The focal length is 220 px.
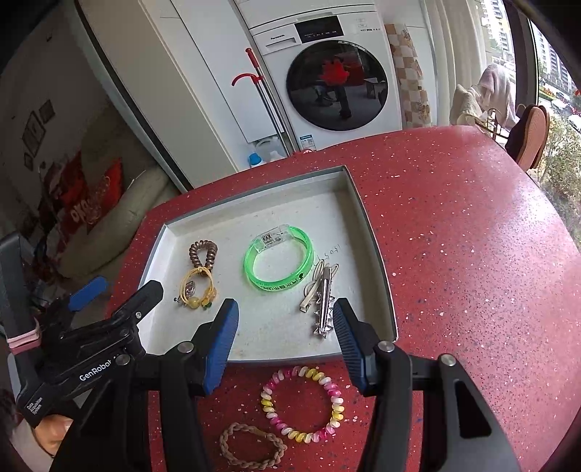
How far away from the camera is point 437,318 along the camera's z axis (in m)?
0.151

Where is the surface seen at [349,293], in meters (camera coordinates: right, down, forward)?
(0.058, 0.041, 0.193)

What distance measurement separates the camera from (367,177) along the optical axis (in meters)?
0.282

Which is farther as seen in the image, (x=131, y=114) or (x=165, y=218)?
(x=131, y=114)

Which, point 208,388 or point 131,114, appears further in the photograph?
point 131,114

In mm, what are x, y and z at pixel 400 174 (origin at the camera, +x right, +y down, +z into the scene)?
(159, -100, 264)

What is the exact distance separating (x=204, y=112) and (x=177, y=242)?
2.251 feet

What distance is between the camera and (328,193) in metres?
0.284

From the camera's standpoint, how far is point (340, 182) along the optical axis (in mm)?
271

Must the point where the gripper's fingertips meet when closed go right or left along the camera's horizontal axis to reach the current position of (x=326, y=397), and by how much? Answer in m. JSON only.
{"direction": "right", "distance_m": 0.033}

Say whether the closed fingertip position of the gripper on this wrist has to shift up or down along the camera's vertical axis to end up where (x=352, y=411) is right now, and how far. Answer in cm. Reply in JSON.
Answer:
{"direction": "down", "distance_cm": 9.1}

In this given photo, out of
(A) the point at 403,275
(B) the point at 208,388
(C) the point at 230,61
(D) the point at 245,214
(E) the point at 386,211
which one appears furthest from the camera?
(C) the point at 230,61

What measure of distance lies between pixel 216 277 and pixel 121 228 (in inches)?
31.96

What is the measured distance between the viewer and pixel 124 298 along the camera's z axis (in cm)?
32.1

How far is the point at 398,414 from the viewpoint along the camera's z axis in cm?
4.3

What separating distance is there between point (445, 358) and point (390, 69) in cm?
121.0

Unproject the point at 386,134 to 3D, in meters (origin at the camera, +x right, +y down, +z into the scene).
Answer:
(0.182, -0.203, 0.331)

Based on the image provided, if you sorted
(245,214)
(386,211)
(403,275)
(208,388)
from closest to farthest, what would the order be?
(208,388) → (403,275) → (386,211) → (245,214)

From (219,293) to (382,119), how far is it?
1.172m

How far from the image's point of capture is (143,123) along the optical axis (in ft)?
2.435

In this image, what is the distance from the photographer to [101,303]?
113.9 cm

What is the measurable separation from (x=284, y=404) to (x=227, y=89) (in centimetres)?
123.4

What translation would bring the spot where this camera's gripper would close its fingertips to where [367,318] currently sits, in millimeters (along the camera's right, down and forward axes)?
(69, 23, 44)

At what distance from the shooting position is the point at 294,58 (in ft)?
2.439

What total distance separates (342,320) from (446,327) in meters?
0.122

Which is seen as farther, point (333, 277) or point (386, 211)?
point (386, 211)

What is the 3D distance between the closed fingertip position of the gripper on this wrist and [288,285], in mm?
83
